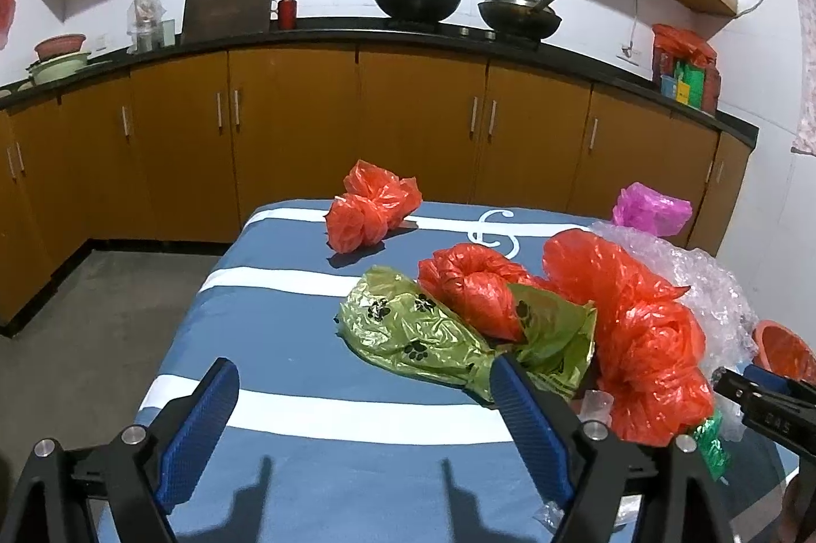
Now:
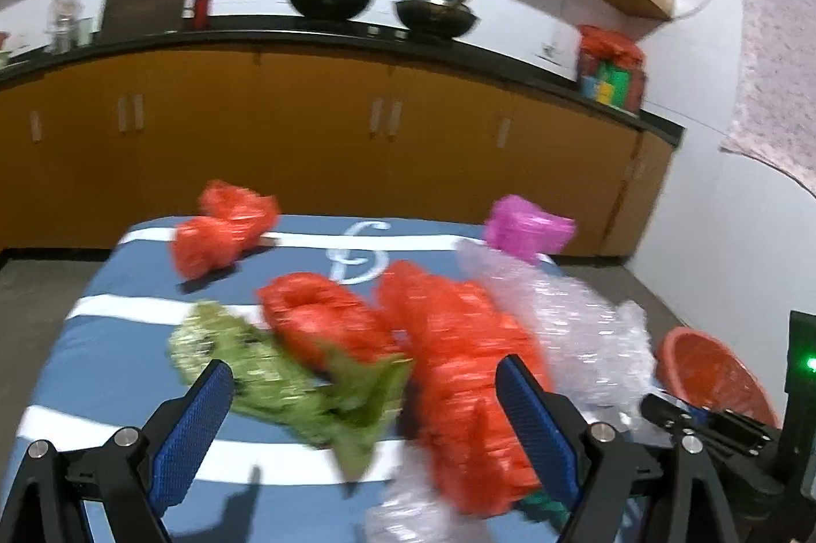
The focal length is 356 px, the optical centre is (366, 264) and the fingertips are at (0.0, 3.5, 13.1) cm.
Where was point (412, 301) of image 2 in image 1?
[590, 260]
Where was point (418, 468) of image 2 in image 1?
[602, 413]
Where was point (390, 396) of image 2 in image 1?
[589, 340]
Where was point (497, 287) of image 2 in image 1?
[637, 260]
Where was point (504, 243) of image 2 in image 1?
[633, 224]
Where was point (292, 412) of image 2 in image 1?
[475, 371]
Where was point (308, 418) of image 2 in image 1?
[487, 377]
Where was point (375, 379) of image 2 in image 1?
[576, 325]
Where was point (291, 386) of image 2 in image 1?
[473, 346]
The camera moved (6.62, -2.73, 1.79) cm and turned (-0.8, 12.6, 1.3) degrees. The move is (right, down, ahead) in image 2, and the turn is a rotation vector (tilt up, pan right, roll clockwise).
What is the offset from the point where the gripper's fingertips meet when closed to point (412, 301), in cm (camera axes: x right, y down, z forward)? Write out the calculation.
Same point in image 1: (590, 260)
Lens distortion: too large to triangulate
Depth ≈ 18.7 cm
Right of the camera = (x - centre x) · depth / focal length = (412 - 366) · 18.7 / 356 = 2.4 cm
Down from the camera = (y - centre y) · depth / focal length = (301 - 264) · 18.7 / 356 = 1.9 cm
From the fingertips = (right, down, depth) - fingertips = (2.4, 1.9, 18.7) - (0.0, 3.5, 13.1) = (2.4, -1.6, 5.6) cm
Would the fingertips close on that exact spot? no
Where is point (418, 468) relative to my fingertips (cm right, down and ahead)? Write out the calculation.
Same point in image 1: (602, 413)
Lens distortion: too large to triangulate
Depth ≈ 15.7 cm
Right of the camera ≈ 2.7 cm
Down from the camera ≈ 10.3 cm
From the fingertips = (right, down, depth) - fingertips = (2.7, 10.3, 15.7) - (0.0, 3.5, 13.1) = (2.7, 6.8, 2.6) cm
Would the fingertips close on that exact spot? no
